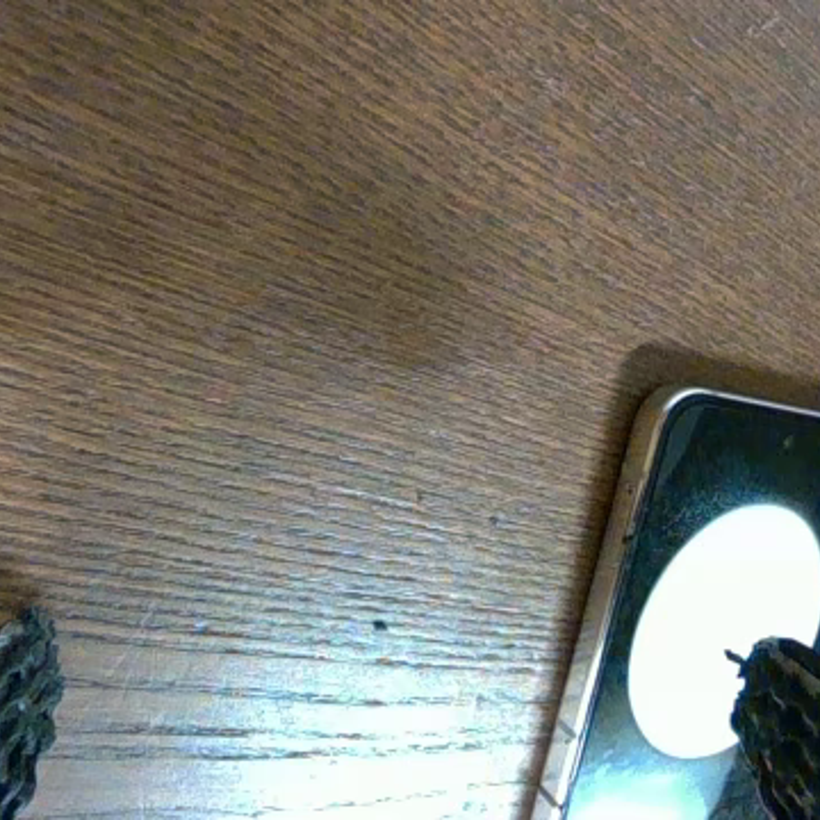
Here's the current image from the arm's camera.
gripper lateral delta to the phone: Right 6.7 centimeters.
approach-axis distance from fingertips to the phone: 5.5 centimeters.
